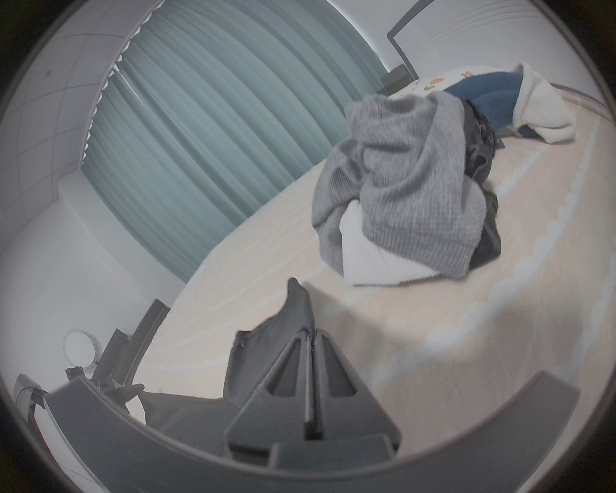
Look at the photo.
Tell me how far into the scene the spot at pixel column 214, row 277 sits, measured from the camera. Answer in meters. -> I'd say 0.599 m.
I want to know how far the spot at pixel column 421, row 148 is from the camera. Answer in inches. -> 3.8 in.
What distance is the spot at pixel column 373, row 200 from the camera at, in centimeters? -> Somewhere near 11.0 cm.
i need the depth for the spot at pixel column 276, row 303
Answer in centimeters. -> Around 23.6 cm.
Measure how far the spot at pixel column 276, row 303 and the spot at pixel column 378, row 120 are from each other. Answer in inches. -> Best guess: 10.0 in.
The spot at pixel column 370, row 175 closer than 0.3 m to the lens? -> Yes
